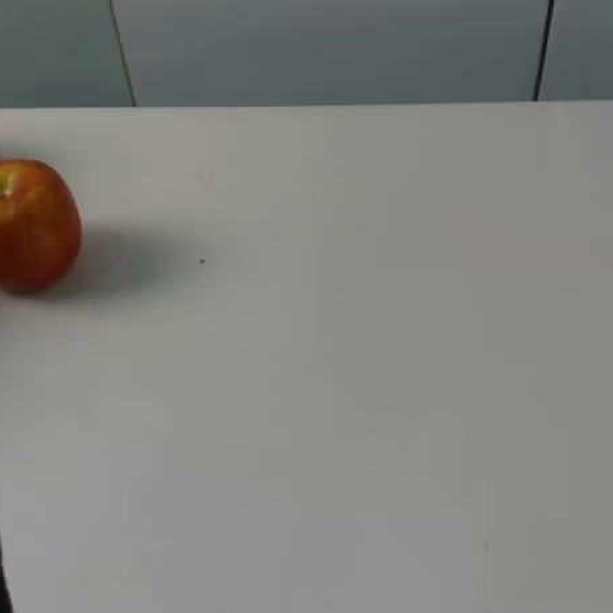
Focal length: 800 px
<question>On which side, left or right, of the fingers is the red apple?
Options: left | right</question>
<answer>left</answer>
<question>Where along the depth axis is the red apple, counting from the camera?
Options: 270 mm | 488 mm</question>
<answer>488 mm</answer>
